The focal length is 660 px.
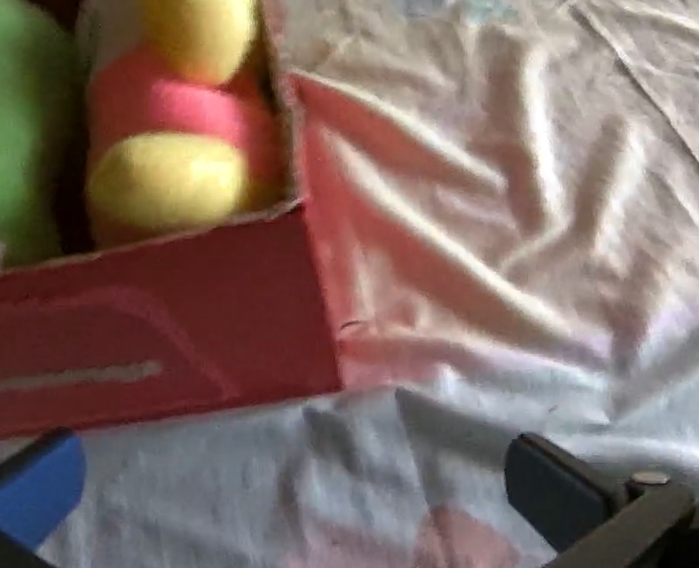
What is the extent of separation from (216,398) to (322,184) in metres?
0.13

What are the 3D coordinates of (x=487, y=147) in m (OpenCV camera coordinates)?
(0.073, -0.071, 0.340)

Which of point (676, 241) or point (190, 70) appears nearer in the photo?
point (190, 70)

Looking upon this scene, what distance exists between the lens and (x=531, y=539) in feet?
0.79

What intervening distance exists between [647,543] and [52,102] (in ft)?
0.75

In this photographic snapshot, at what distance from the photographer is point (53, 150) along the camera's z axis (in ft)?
0.73

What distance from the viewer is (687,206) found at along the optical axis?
1.029 feet

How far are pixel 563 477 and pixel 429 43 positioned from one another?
13.10 inches

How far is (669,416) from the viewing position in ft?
0.84

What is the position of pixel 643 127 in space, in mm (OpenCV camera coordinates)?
(168, -87, 342)

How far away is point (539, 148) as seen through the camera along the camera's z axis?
33.8 centimetres

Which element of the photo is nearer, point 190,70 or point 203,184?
point 203,184

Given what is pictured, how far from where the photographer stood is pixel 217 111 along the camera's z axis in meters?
0.20

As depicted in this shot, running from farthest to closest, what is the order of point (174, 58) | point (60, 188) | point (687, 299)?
point (687, 299), point (60, 188), point (174, 58)

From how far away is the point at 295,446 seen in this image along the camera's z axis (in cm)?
26.6

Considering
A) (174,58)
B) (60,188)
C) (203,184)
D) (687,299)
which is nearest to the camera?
(203,184)

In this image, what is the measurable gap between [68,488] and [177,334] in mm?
99

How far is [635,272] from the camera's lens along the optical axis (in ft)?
0.97

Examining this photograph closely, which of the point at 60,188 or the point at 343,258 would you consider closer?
the point at 60,188

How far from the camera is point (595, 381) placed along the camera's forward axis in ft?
0.89

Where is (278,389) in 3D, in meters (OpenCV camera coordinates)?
(-0.028, 0.042, 0.263)

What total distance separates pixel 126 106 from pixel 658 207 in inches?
10.18

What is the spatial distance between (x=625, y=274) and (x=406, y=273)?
10.6 cm
